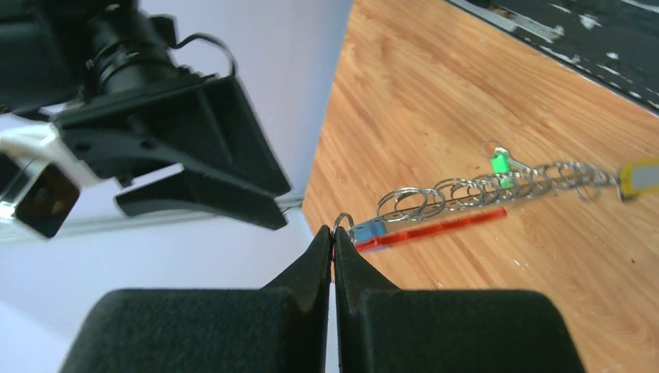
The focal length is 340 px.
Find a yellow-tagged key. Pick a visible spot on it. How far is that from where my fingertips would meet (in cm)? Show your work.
Where the fingertips would meet: pixel (333, 231), depth ≈ 14.9 cm
Yellow-tagged key: pixel (639, 172), depth ≈ 30.2 cm
Forward = object depth - fingertip depth = 30.2 - 14.9 = 15.3 cm
Right of the fingertips ≈ 27.7 cm
Down from the fingertips ≈ -3.4 cm
Straight-line distance = √(forward² + right² + down²) = √(15.3² + 27.7² + (-3.4)²) = 31.8 cm
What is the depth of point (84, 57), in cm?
24.0
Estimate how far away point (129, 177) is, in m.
0.233
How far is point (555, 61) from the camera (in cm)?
35.7
